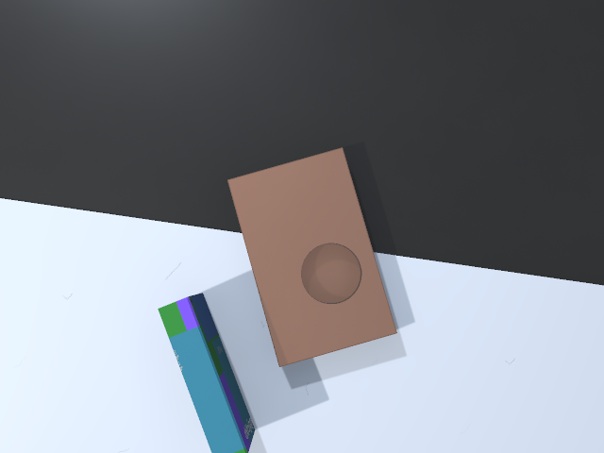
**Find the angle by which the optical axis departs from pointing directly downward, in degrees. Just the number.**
4

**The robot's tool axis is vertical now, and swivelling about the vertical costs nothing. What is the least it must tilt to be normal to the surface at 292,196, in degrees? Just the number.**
0

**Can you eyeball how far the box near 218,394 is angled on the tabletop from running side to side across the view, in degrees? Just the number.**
68

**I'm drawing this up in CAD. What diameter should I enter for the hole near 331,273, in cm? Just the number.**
2.9

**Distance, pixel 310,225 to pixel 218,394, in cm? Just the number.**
8.9

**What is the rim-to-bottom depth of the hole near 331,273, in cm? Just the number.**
0.7

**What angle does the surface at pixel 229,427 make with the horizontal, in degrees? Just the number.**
1

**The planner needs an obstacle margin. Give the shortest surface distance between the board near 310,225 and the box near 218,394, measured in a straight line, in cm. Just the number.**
2.3

